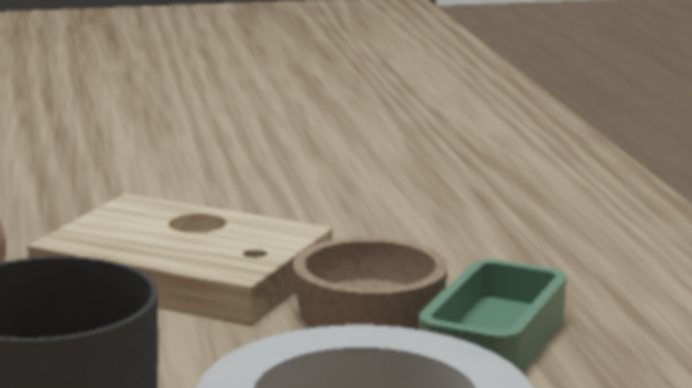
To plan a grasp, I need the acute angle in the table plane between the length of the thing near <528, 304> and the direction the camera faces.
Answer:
24 degrees
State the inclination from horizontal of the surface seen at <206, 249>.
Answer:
0 degrees
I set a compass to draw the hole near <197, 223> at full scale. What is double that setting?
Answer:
2.7 cm
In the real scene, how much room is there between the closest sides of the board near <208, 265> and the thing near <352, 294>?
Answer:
0.6 cm
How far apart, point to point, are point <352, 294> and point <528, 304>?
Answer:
8.2 cm
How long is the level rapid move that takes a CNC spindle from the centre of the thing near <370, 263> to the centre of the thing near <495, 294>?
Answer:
5.6 cm
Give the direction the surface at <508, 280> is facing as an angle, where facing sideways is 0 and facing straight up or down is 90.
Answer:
0 degrees
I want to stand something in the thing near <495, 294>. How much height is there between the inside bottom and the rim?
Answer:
1.6 cm
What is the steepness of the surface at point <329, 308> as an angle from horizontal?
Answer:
83 degrees
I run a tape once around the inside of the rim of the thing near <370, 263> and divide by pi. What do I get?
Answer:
5.5 cm
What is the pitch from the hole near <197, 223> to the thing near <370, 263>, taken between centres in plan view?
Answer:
9.7 cm
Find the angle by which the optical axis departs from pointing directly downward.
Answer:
72 degrees
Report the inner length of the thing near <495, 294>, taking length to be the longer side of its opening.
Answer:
6.7 cm
